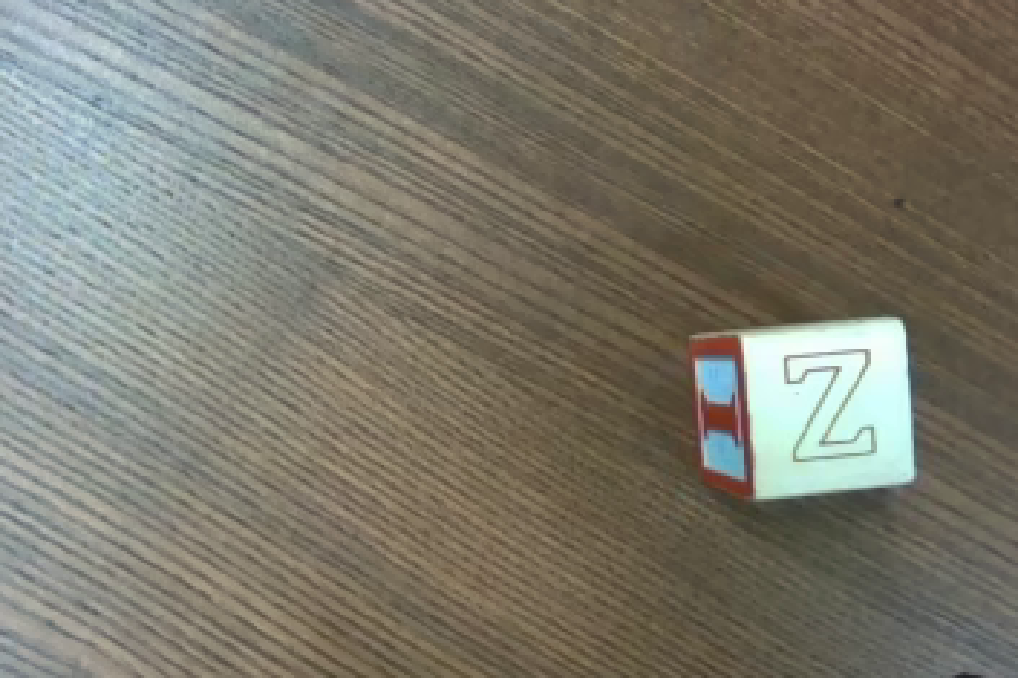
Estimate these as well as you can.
(1) The pale cube at (x=803, y=385): how wide?
Solution: 3.7 cm
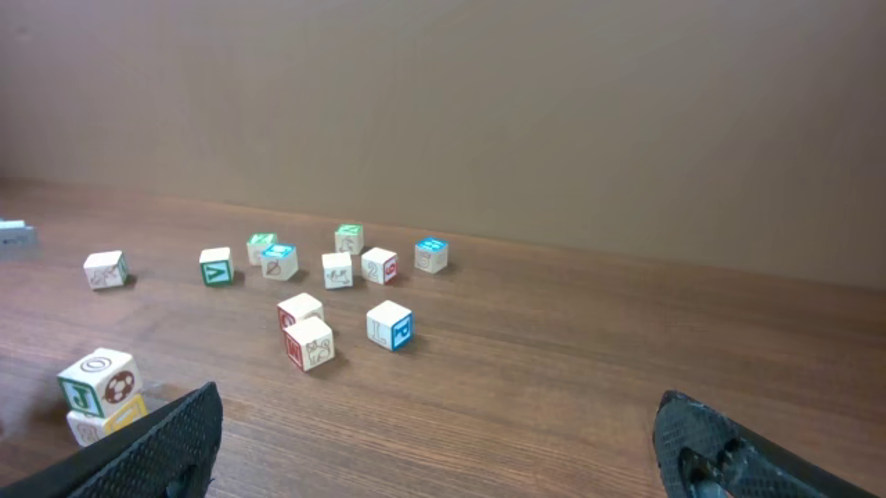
(2) The blue-faced cube at (x=389, y=317): how wide?
Solution: 4.5 cm
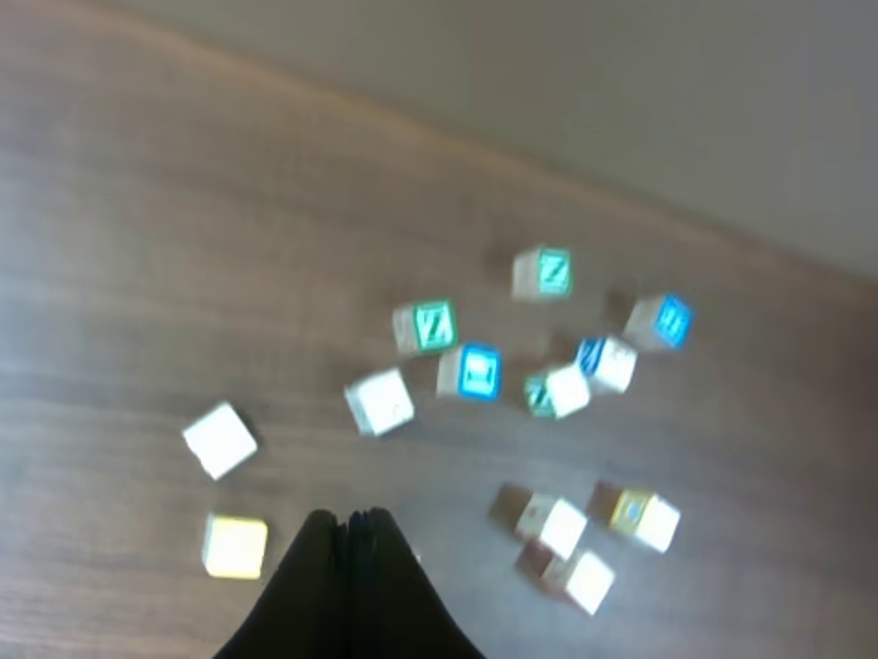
(3) The blue-framed cube at (x=473, y=362): how wide?
Solution: 4.2 cm
